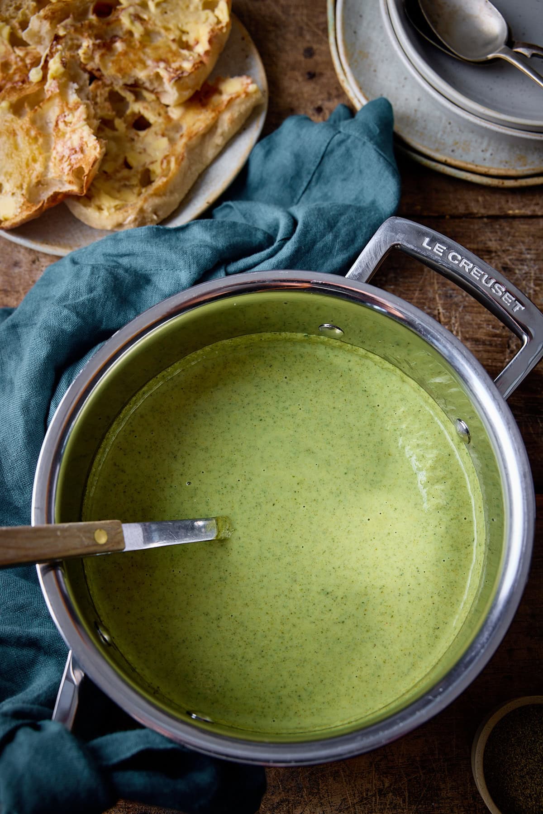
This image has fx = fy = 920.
I need the width of the pot rim.
a: 46.3 cm
b: 24.9 cm
b
Give me the longest visible dimension of the crusty bread at <158, 149>.
a: 9.3 cm
b: 13.9 cm
b
Distance of the pot rim from the lens?
a: 46.9 cm
b: 96.6 cm
c: 199.0 cm
d: 22.8 cm
a
